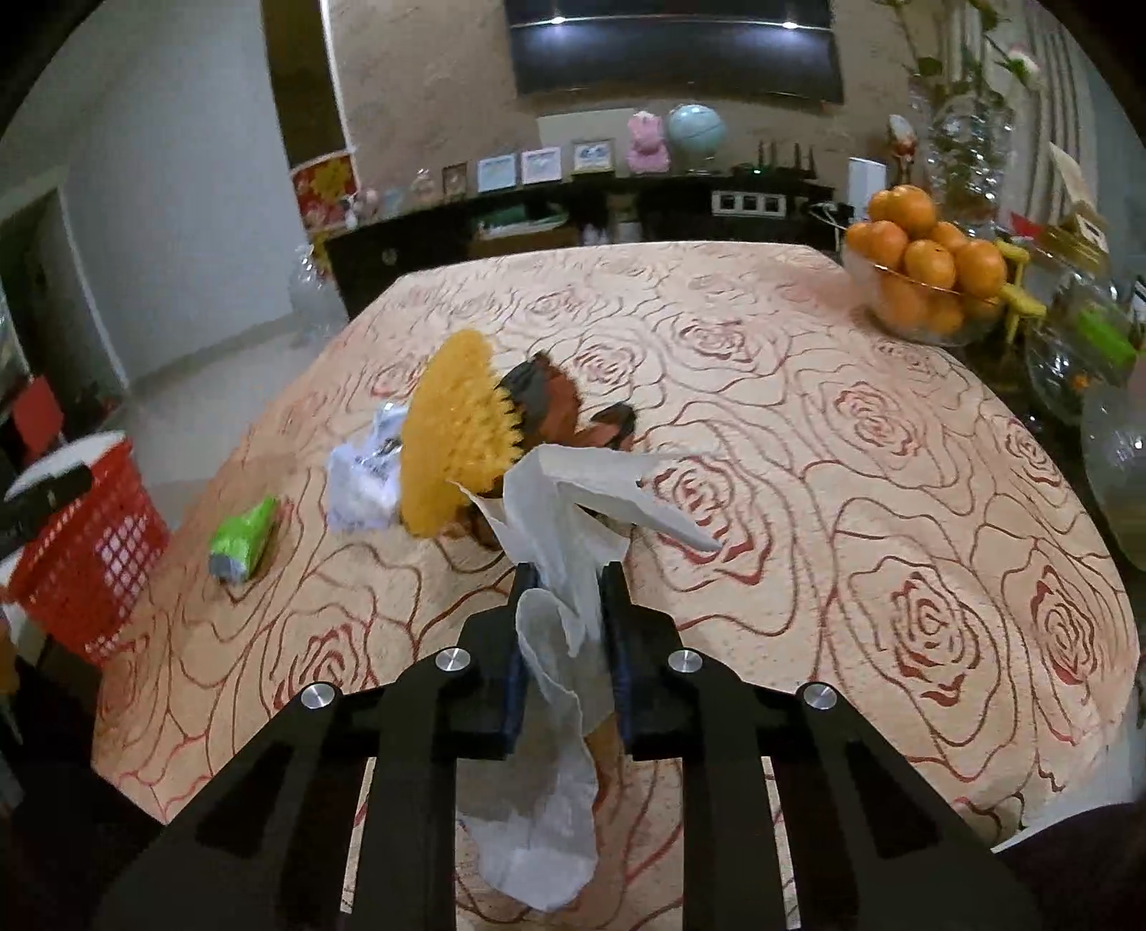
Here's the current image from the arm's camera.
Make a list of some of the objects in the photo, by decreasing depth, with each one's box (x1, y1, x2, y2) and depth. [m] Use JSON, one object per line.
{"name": "pink figurine", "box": [627, 111, 670, 174], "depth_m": 1.055}
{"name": "globe", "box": [667, 104, 727, 167], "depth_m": 1.022}
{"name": "orange fruit", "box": [845, 221, 872, 256], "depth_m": 0.304}
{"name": "orange fruit", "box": [877, 274, 928, 332], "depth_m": 0.280}
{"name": "orange fruit", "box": [867, 189, 892, 222], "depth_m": 0.280}
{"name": "orange fruit", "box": [865, 221, 909, 270], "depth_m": 0.262}
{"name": "crumpled white plastic wrapper", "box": [327, 402, 408, 532], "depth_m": 0.202}
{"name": "green packet", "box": [208, 496, 277, 584], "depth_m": 0.187}
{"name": "yellow brush", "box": [400, 330, 522, 537], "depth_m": 0.145}
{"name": "crumpled white plastic wrapper", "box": [458, 445, 720, 911], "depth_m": 0.092}

